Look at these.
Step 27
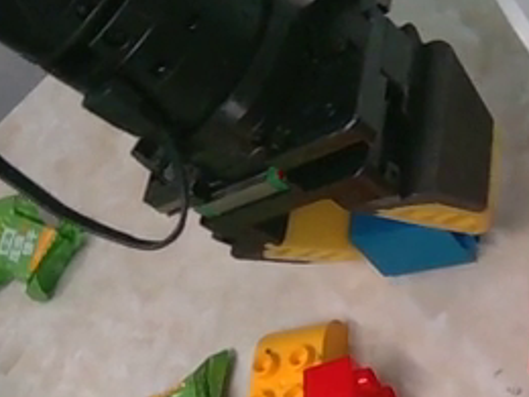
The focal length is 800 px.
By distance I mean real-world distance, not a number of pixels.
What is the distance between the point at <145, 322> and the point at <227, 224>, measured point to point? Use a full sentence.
The estimated distance from the point at <227, 224> to the point at <145, 322> is 0.143 m.

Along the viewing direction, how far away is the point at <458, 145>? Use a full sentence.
The picture puts the point at <458, 145> at a depth of 0.246 m.

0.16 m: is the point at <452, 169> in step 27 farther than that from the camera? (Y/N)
Y

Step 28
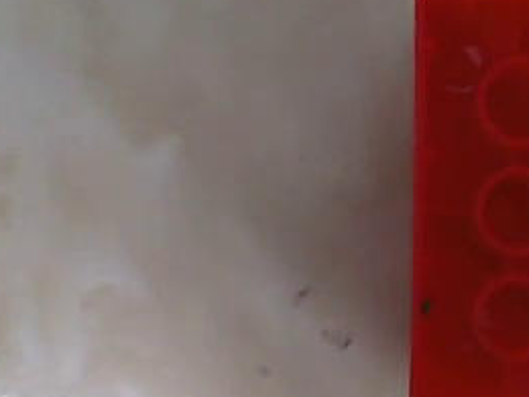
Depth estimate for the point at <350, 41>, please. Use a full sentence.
Measured from the camera, the point at <350, 41> is 0.141 m away.

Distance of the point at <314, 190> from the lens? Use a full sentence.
In this image, the depth of the point at <314, 190> is roughly 0.141 m.

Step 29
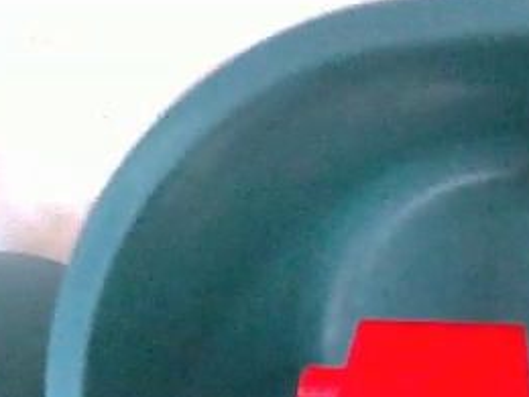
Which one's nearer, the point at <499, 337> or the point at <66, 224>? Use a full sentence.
In this photo, of the point at <499, 337> and the point at <66, 224>, the one closer to the camera is the point at <499, 337>.

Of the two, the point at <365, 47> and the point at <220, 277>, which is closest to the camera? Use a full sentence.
Comparing how far the point at <365, 47> and the point at <220, 277> are from the camera, the nearer is the point at <365, 47>.

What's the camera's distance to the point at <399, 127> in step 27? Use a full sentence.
By my estimate, the point at <399, 127> in step 27 is 0.242 m from the camera.

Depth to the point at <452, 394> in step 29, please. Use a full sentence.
From the lens, the point at <452, 394> in step 29 is about 0.077 m away.

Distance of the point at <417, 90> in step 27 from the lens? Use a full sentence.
The point at <417, 90> in step 27 lies at roughly 0.249 m from the camera.

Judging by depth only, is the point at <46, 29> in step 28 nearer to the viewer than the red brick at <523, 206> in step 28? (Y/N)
N

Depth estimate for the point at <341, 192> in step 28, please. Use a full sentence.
The point at <341, 192> in step 28 is at a depth of 0.140 m.

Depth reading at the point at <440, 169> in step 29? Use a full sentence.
The point at <440, 169> in step 29 is at a depth of 0.136 m.

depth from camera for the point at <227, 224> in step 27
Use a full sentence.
Seen from the camera, the point at <227, 224> in step 27 lies at a depth of 0.267 m.

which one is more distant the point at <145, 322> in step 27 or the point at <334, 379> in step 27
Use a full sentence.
Of the point at <145, 322> in step 27 and the point at <334, 379> in step 27, the camera is farther from the point at <145, 322> in step 27.

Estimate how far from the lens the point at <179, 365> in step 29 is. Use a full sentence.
The range from the camera to the point at <179, 365> in step 29 is 0.117 m.

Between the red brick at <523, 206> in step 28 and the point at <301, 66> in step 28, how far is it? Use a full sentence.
The Euclidean distance from the point at <301, 66> in step 28 to the red brick at <523, 206> in step 28 measures 0.047 m.

